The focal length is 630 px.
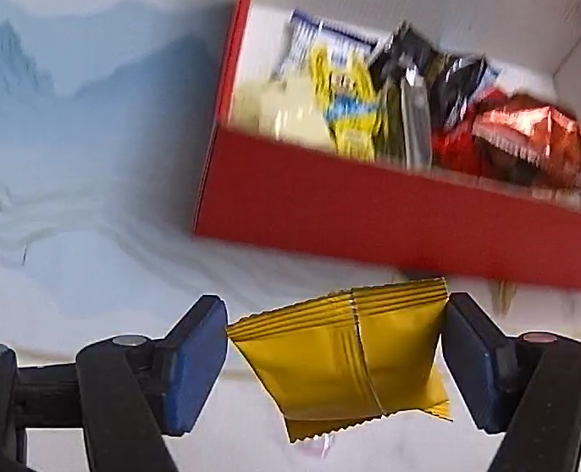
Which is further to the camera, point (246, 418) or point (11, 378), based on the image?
point (246, 418)

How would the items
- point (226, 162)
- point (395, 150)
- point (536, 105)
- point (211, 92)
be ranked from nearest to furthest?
1. point (226, 162)
2. point (536, 105)
3. point (395, 150)
4. point (211, 92)

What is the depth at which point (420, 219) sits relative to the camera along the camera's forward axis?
0.315 meters

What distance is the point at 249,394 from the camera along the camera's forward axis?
0.321 metres

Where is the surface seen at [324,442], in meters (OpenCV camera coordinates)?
(0.016, 0.107, 0.316)

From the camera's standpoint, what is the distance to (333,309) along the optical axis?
15.3cm

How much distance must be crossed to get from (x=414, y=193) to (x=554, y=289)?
164 mm

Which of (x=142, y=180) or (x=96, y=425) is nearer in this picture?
(x=96, y=425)

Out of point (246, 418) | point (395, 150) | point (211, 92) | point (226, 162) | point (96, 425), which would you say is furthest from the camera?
point (211, 92)

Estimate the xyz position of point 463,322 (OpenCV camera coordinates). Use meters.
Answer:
(0.037, 0.019, 0.132)

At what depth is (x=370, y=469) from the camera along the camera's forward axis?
315 millimetres

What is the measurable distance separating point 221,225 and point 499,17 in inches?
10.86

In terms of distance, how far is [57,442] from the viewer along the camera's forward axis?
28.5 cm

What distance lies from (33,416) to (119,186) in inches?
10.97

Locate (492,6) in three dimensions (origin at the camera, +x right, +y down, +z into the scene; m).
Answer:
(0.152, -0.172, 0.440)

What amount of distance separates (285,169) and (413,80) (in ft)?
0.488

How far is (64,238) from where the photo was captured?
0.337 m

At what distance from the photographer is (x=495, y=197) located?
0.947 ft

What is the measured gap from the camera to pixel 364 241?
343mm

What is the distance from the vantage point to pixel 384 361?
0.153 metres

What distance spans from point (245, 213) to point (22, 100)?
0.170 meters

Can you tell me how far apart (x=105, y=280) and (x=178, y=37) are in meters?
0.187

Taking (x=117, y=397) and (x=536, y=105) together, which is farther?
(x=536, y=105)
